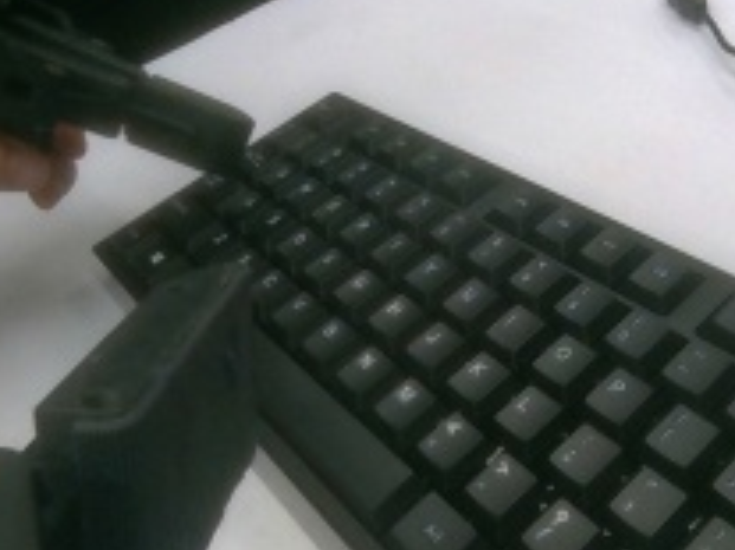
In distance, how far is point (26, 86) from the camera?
24.9cm

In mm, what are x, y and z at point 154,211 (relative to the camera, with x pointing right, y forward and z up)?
(-86, 325, 26)

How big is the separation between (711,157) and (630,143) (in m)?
0.033

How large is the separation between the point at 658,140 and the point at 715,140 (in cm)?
2.2

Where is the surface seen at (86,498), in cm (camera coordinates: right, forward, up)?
(-2.4, 6.9, -1.9)

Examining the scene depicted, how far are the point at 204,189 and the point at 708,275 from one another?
20.1cm

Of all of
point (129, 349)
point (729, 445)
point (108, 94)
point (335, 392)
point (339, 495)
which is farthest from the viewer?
point (108, 94)

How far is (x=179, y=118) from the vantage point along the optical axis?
27.4 cm

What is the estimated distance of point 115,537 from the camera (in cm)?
7.0

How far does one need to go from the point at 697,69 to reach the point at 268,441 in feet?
0.804

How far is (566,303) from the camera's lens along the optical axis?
220 mm

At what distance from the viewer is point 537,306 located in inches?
8.91

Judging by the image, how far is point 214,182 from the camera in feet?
1.072

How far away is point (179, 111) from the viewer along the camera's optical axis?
10.79 inches

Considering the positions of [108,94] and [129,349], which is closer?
[129,349]

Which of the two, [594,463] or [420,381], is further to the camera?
[420,381]

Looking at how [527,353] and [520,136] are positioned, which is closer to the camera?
[527,353]

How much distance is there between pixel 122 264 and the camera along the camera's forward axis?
30.9 cm

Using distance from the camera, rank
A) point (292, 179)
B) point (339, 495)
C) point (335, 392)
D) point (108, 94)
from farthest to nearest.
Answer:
point (292, 179), point (108, 94), point (335, 392), point (339, 495)

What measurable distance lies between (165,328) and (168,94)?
8.11 inches

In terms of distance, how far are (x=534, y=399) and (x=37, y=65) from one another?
18.0 centimetres

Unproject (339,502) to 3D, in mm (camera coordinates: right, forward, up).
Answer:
(-7, 203, -59)

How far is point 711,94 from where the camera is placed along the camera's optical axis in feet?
1.026
